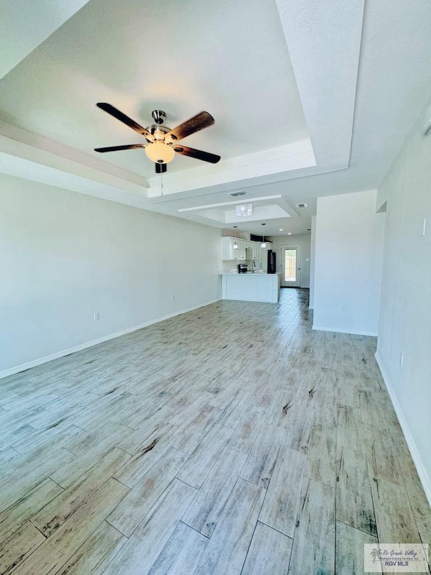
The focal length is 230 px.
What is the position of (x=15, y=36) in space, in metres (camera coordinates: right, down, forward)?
(-1.02, -1.28, 1.18)

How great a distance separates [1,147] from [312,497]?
3766mm

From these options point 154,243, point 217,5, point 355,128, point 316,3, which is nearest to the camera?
point 316,3

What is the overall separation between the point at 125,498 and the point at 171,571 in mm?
473

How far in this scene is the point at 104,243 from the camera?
4.00 m

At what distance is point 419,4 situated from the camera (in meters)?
1.02

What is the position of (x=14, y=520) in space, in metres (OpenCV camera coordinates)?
(-1.08, 1.25, 1.25)

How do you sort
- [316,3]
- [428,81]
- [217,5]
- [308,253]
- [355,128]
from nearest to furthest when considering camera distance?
[316,3], [217,5], [428,81], [355,128], [308,253]

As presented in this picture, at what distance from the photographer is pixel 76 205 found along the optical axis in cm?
356

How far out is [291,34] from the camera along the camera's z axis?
1.14 m

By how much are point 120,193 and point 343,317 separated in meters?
4.38

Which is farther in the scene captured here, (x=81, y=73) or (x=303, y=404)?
(x=303, y=404)

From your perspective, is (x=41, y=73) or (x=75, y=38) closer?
(x=75, y=38)

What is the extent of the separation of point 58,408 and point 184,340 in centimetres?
210

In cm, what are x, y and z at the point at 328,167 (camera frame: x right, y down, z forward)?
(133, -140, 271)

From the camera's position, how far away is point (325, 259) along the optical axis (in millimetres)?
4312

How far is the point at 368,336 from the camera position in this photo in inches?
158

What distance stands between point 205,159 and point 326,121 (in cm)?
107

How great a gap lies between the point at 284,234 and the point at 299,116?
8.11 meters

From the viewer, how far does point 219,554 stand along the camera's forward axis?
3.53ft

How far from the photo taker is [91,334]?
12.7 feet

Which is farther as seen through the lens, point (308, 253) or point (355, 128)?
point (308, 253)

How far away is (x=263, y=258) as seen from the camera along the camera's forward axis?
32.6ft
